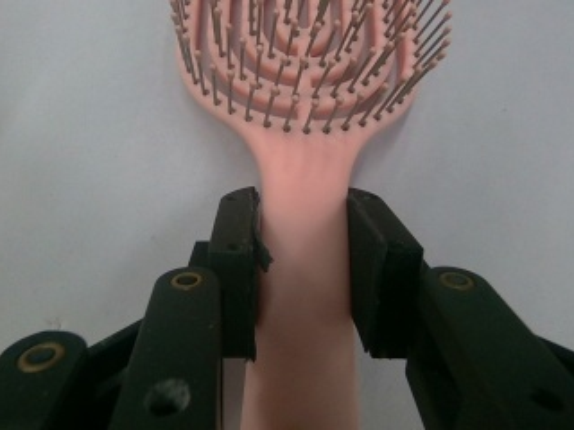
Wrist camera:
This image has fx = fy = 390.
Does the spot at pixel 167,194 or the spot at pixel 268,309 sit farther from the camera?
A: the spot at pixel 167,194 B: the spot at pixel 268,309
A
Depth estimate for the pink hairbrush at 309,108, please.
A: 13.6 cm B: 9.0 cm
B
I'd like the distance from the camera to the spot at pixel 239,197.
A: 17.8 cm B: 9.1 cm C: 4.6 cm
B
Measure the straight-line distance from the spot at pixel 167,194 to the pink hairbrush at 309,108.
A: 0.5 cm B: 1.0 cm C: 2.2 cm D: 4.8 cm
D
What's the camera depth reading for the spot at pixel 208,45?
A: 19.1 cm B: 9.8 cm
B
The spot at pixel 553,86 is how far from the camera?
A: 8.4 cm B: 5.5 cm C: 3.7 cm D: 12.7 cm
D
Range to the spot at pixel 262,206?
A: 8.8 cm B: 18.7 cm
A
